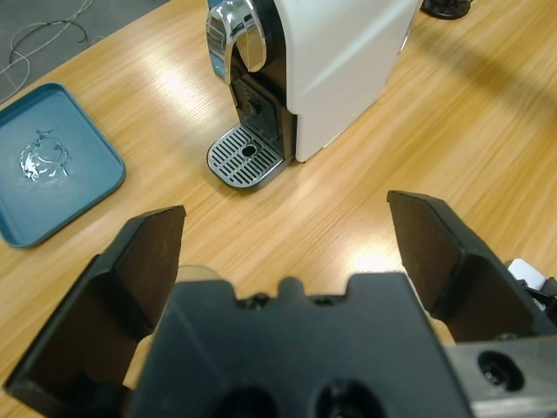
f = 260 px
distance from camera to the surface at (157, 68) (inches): 16
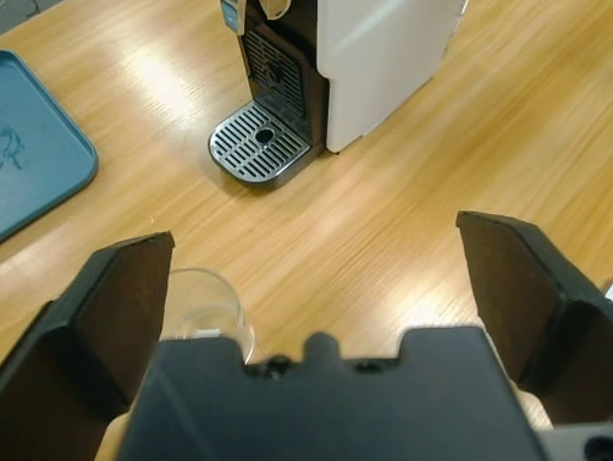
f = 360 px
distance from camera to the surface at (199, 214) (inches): 14
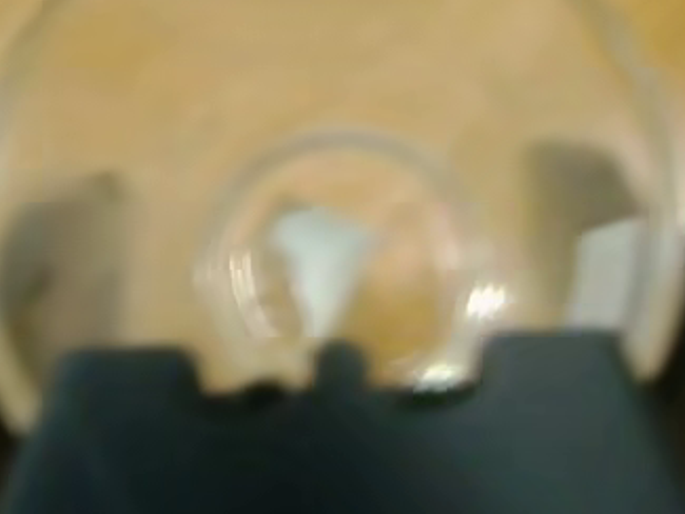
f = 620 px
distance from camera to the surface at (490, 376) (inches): 2
